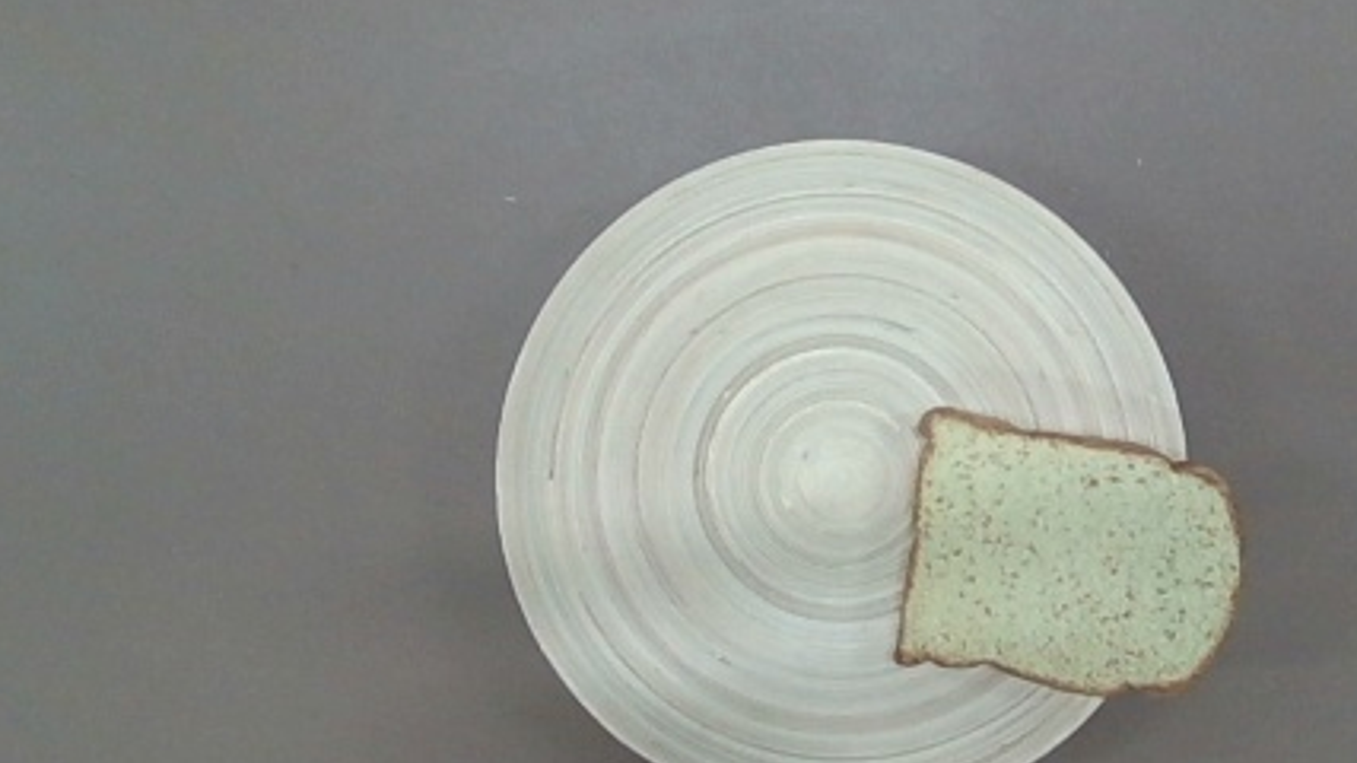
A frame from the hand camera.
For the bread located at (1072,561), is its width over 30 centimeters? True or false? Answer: False.
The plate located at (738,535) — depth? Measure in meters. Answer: About 0.57 meters.
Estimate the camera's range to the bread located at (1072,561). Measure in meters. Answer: About 0.53 meters.
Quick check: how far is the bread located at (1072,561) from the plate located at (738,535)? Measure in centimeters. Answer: About 15 centimeters.
